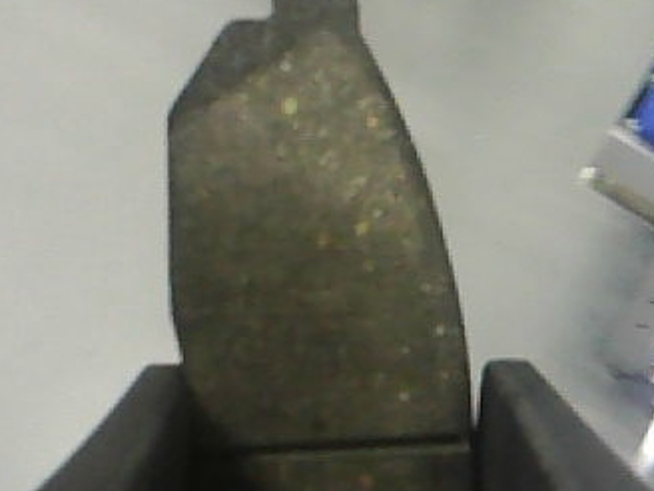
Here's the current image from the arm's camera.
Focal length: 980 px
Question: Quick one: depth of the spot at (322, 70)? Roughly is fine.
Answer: 0.1 m

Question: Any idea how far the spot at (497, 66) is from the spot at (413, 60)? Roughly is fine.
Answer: 0.2 m

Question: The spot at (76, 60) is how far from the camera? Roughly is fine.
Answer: 1.8 m

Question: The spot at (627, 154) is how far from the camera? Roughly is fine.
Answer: 1.3 m

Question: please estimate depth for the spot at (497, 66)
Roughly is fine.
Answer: 2.1 m

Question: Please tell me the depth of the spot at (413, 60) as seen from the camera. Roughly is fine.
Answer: 2.0 m

